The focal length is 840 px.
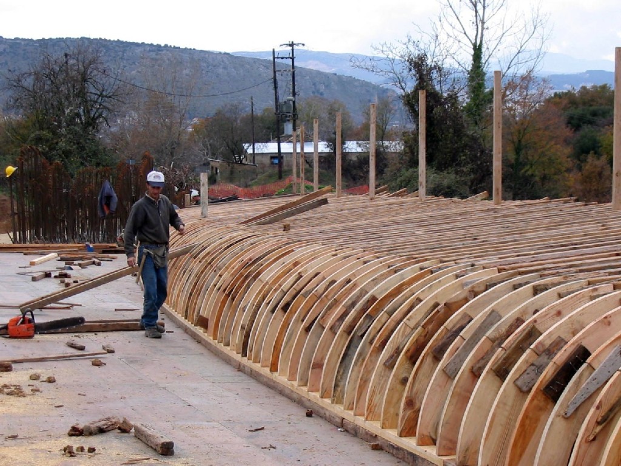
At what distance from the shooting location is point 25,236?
1981cm

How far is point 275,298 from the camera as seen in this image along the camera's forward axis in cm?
761

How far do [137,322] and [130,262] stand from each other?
2.88 ft

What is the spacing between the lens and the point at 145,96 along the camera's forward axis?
2504 inches

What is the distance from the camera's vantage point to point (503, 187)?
29.9 m

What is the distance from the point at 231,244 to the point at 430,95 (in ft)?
59.0

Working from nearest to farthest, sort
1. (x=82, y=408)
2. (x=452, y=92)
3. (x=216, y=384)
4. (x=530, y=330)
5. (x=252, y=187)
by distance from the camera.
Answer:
(x=530, y=330) < (x=82, y=408) < (x=216, y=384) < (x=452, y=92) < (x=252, y=187)

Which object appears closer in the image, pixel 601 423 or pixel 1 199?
pixel 601 423

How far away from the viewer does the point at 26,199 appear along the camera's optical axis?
67.0ft

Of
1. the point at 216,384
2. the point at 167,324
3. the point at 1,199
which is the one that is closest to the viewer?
the point at 216,384

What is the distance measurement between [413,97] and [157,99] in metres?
34.1

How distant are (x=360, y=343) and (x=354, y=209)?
23.0ft

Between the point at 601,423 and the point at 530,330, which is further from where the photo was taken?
the point at 530,330

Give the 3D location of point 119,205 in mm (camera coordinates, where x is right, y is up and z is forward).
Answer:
(-4573, 662, 20062)

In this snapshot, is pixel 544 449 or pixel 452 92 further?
pixel 452 92

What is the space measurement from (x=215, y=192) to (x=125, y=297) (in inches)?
1099

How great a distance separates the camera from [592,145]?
1468 inches

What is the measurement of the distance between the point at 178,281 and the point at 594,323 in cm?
755

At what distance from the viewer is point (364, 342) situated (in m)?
5.87

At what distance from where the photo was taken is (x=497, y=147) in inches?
459

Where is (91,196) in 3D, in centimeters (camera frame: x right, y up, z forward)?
(-524, 86, 2005)

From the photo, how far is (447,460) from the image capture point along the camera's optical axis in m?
4.41

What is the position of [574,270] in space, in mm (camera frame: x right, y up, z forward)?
(1701, -241, 5402)
